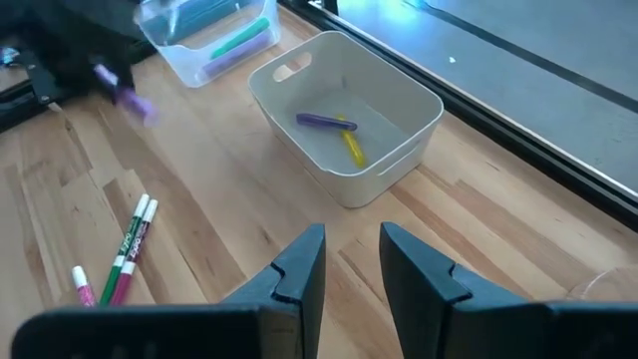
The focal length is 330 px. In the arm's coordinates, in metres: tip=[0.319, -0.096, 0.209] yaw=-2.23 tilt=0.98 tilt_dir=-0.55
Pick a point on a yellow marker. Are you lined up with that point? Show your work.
Yellow marker: pixel (354, 150)
Spot straight below the gripper: (378, 339)
Offset right in the image ~ -0.010 m
Offset up in the image ~ 0.205 m
Image right, in the arm's axes = (cos(yaw), sin(yaw)) = (cos(-2.23), sin(-2.23)) = (-0.612, -0.790)
Image up, in the arm's axes = (-sin(yaw), cos(yaw)) = (0.790, -0.612)
Move = offset right * image right + offset up * image up = -0.010 * (-0.612, -0.790) + 0.205 * (0.790, -0.612) = (0.168, -0.118) m
Target = tip + move = (0.319, -0.096) + (0.168, -0.118) = (0.487, -0.214) m
Distance to move = sqrt(0.168**2 + (-0.118)**2) = 0.205 m
Lined up (within 0.02 m)? 0.205 >= 0.02, so no
